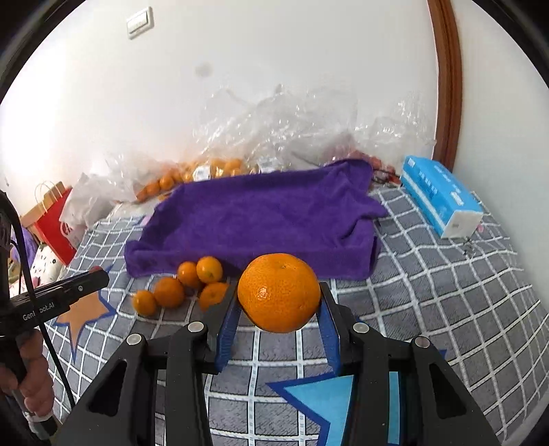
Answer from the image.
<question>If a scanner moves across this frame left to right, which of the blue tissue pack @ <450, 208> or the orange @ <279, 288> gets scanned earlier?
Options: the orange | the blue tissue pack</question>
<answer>the orange</answer>
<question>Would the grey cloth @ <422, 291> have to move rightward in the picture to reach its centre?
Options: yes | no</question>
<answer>no</answer>
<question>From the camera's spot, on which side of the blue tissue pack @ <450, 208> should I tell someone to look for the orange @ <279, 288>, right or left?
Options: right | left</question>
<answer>left</answer>
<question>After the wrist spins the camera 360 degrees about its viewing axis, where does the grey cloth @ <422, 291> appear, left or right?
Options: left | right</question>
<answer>right</answer>
